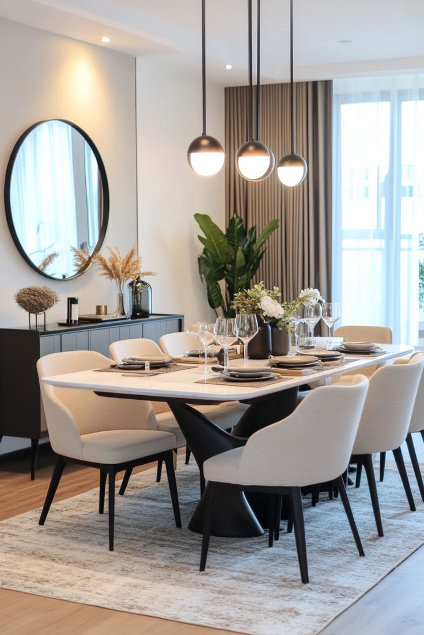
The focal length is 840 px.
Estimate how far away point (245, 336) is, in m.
3.697
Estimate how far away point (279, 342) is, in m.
4.145
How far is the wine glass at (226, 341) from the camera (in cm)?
360.5
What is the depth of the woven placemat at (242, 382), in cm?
339.8
